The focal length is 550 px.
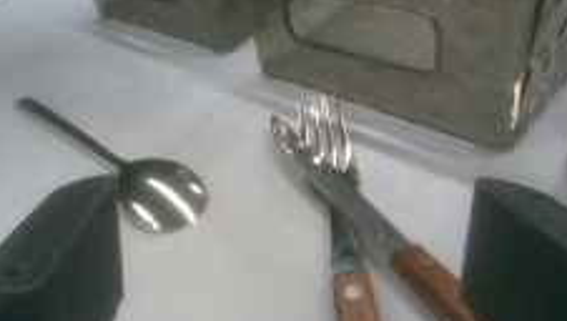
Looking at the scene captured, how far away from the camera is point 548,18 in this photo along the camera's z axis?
21.7cm

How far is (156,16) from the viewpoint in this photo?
37.5 cm

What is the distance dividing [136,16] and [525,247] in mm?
358

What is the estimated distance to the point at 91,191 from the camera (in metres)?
0.086

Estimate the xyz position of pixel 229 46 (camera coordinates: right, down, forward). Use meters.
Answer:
(-0.036, -0.074, 0.353)

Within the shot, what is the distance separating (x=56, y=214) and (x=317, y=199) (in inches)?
6.82

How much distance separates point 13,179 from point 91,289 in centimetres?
24.2

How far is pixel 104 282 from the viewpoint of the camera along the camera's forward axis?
84mm

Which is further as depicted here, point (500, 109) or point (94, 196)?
point (500, 109)

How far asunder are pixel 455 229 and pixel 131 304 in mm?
133

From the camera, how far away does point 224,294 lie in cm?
21.2

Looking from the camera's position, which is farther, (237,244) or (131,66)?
(131,66)

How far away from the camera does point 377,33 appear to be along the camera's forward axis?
0.339 metres

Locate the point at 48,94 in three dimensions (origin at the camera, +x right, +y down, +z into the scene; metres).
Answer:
(-0.156, -0.044, 0.351)

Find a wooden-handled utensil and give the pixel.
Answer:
[452, 304]

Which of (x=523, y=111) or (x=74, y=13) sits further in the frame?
(x=74, y=13)

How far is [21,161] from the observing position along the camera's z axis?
0.980 ft

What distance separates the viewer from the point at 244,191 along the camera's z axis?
10.04 inches
